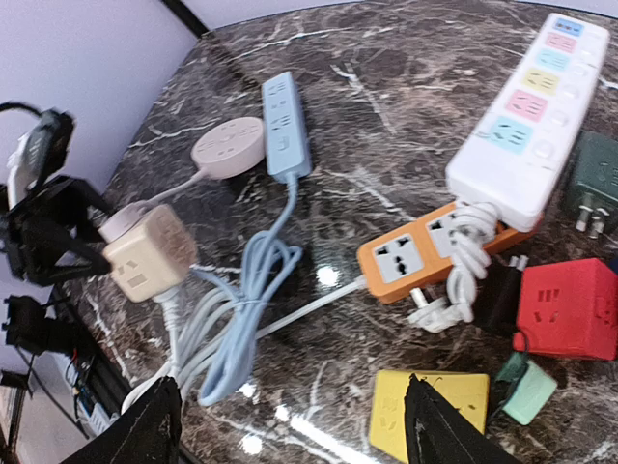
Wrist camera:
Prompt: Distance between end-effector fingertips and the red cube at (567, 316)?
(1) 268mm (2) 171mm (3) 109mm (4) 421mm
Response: (2) 171mm

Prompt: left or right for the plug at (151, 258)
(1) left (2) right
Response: (1) left

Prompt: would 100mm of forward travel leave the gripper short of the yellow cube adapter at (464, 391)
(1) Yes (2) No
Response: (2) No

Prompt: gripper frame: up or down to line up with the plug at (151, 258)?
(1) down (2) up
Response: (1) down

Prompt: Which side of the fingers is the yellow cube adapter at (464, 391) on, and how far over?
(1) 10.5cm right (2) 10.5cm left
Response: (1) 10.5cm right

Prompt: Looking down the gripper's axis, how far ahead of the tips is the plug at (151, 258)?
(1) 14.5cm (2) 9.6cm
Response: (1) 14.5cm

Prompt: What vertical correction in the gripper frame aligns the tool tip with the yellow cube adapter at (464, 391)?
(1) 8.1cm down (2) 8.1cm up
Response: (1) 8.1cm down

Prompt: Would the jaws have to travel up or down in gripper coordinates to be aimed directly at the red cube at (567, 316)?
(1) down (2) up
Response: (1) down

